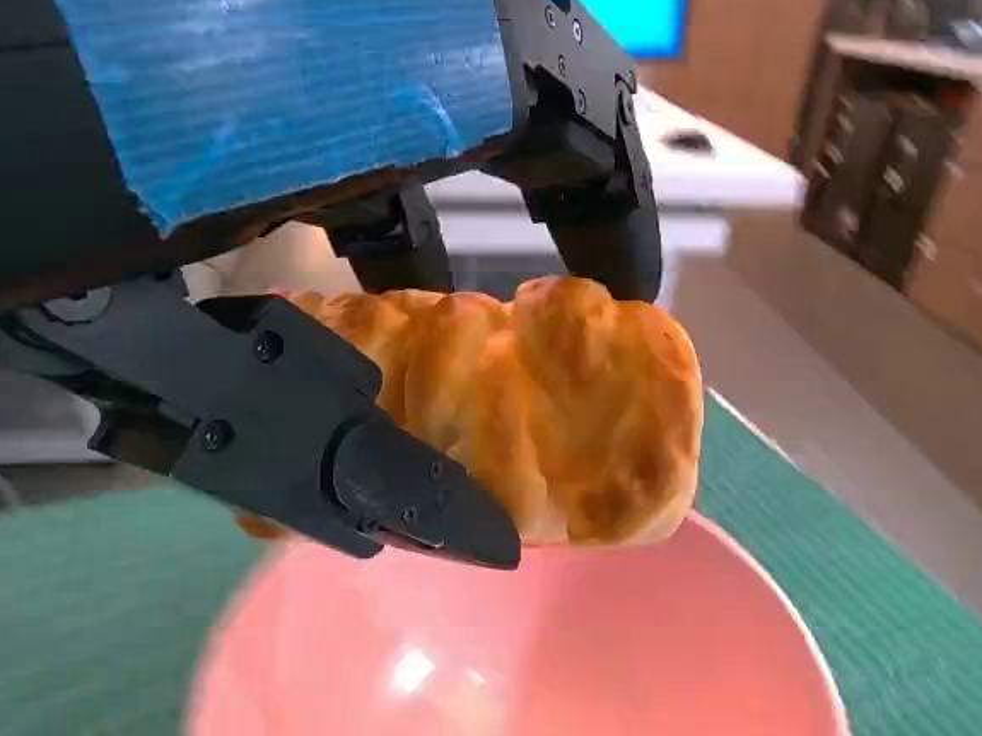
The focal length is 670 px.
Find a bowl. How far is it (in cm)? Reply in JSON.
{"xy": [670, 637], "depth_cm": 28.8}
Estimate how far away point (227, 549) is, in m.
0.37
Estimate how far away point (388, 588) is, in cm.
27.8
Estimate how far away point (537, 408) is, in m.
0.14
